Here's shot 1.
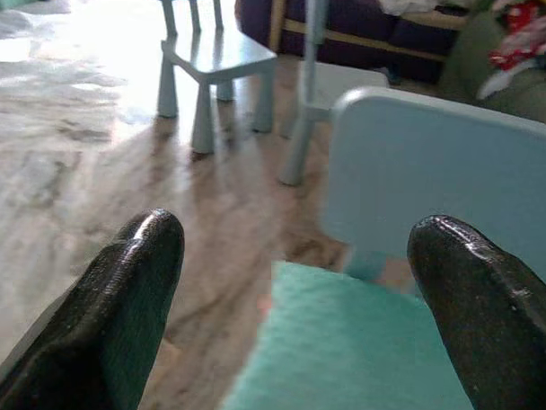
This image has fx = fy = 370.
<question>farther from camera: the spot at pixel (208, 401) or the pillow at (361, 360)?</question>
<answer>the spot at pixel (208, 401)</answer>
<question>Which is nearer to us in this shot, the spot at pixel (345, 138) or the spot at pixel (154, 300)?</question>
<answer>the spot at pixel (154, 300)</answer>
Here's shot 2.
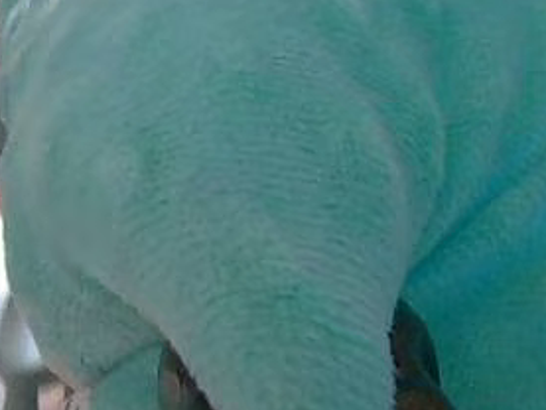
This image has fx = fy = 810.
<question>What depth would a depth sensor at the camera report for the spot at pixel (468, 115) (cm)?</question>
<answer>11.3 cm</answer>
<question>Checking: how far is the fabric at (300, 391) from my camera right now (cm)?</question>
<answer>6.2 cm</answer>
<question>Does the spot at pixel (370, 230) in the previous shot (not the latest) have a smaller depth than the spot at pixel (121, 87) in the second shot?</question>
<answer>no</answer>
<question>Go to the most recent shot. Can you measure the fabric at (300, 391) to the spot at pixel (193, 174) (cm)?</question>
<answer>2.8 cm</answer>
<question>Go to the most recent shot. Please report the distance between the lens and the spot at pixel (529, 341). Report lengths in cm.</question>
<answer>10.9 cm</answer>
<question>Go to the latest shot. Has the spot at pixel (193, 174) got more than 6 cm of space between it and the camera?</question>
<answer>yes</answer>
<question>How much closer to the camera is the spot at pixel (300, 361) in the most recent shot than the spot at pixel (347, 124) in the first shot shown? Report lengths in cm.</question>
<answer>30.6 cm</answer>
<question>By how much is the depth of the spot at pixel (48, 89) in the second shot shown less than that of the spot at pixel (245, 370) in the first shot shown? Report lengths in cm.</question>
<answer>26.7 cm</answer>
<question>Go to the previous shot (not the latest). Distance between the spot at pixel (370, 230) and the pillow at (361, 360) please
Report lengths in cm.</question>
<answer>15.0 cm</answer>
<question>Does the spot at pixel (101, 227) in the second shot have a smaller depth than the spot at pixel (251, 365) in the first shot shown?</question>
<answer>yes</answer>
